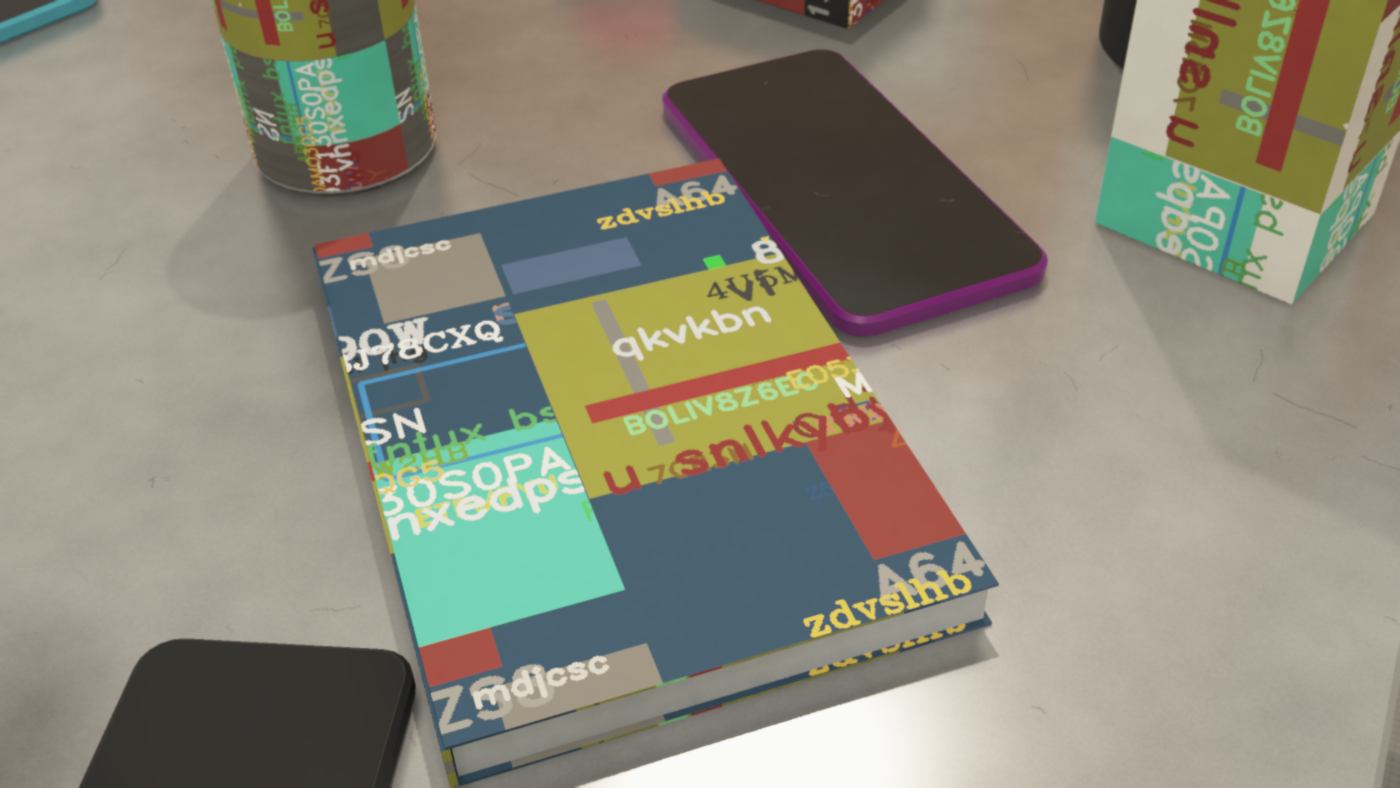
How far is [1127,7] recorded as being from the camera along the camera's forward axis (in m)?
0.559

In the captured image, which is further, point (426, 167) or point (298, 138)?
point (426, 167)

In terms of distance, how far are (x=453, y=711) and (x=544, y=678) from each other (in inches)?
0.87

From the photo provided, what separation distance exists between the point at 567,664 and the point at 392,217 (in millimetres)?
220

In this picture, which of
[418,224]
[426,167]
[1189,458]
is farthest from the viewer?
[426,167]

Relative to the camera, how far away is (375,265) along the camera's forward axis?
462 mm

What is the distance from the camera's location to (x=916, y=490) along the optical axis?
0.384m

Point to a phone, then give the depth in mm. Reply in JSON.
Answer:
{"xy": [854, 192], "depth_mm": 499}

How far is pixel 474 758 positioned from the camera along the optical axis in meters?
0.337

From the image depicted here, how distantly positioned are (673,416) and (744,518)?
43 mm

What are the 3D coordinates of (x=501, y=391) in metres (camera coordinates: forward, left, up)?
(0.416, 0.056, 0.001)

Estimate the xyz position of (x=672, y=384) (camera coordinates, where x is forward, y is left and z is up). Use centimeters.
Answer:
(41.7, 0.8, 0.3)

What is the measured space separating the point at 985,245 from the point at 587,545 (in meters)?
0.181

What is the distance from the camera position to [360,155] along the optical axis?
50.6 centimetres

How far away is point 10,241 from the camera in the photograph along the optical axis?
504 mm

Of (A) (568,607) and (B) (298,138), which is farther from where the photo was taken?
(B) (298,138)

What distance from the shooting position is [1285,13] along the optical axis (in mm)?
413

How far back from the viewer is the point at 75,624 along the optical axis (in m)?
0.377
